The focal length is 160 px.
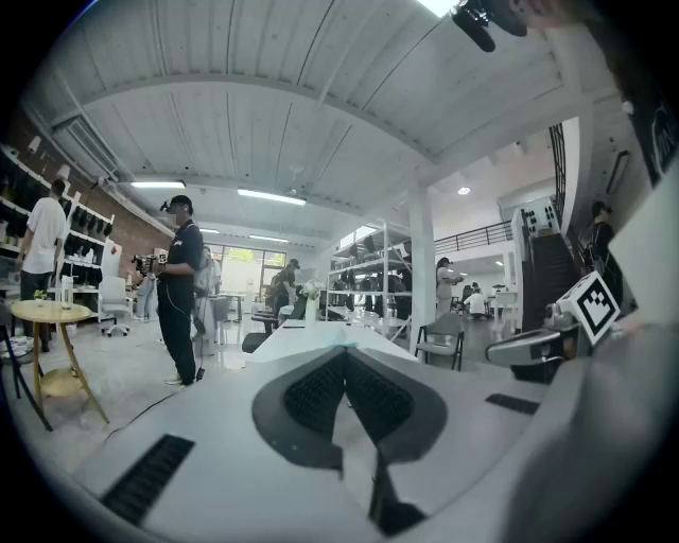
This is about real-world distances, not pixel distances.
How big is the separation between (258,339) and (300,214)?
327.8cm

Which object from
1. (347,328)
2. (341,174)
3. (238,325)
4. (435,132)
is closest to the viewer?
(347,328)

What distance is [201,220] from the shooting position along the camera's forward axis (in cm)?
348.3

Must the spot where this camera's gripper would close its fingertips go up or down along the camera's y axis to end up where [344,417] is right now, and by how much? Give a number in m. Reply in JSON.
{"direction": "down", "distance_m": 1.121}

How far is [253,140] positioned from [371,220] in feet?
9.171

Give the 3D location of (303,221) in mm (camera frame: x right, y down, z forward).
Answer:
(-1075, -1370, 4277)

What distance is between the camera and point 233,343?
233.2cm

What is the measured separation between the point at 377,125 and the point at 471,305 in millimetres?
4788

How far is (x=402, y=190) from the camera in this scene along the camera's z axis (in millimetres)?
2455

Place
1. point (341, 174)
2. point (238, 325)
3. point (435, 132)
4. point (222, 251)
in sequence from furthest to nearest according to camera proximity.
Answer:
point (222, 251), point (238, 325), point (341, 174), point (435, 132)

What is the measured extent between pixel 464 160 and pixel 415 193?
0.822 meters

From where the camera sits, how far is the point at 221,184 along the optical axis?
2287 millimetres

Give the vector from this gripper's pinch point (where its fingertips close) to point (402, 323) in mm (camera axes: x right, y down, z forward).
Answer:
(787, 661, 1886)

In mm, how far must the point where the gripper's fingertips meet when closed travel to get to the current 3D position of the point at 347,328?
984

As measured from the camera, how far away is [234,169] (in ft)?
7.021

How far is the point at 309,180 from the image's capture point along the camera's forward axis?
2.616 meters

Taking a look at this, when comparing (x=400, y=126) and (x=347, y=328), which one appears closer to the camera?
(x=347, y=328)

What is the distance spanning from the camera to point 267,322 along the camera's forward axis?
4.244 ft

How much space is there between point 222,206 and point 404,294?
438.2 centimetres

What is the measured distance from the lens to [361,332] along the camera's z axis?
3.065ft

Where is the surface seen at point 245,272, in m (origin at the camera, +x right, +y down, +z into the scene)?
(-3.037, 0.053, 4.572)

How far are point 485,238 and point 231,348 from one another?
900.1 cm

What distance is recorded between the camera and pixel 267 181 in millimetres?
2589

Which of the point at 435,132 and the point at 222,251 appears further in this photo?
the point at 222,251

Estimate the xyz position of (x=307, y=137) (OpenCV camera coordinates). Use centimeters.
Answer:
(-46.4, -174.3, 171.5)

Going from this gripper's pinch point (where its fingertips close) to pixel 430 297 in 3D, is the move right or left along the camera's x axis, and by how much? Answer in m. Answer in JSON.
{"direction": "right", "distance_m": 1.118}
